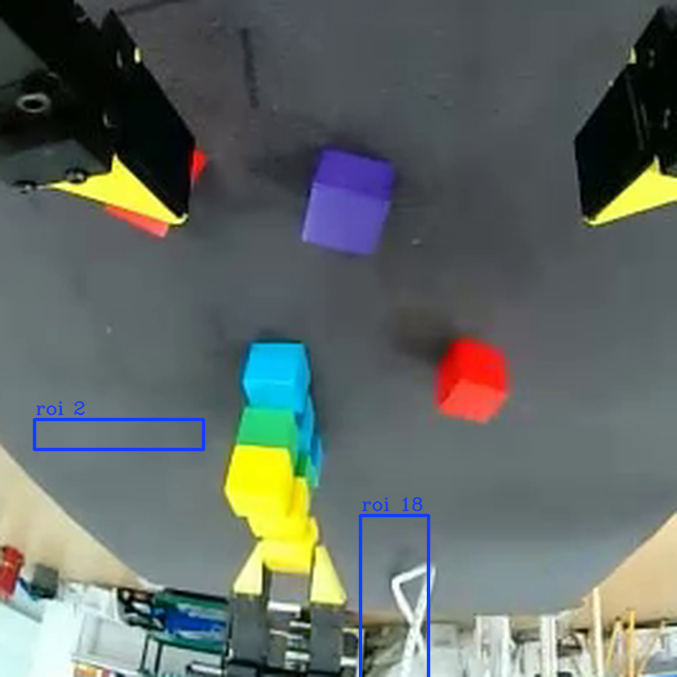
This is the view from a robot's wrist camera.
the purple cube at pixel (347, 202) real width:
3.0 cm
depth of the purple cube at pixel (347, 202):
19.0 cm
